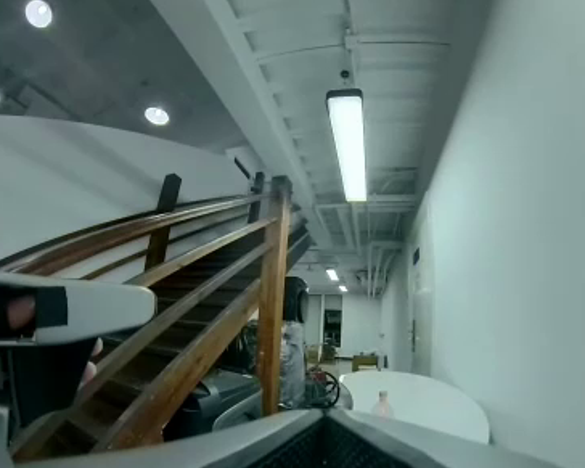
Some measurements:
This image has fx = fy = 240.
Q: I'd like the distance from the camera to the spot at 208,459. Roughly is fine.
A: 51 millimetres
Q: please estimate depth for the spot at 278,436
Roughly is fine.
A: 65 millimetres
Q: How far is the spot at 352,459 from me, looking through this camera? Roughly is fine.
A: 62 millimetres
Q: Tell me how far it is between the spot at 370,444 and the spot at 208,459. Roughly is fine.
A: 53 millimetres
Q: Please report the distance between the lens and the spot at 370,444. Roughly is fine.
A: 58 millimetres
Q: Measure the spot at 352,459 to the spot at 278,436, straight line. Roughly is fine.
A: 30 millimetres
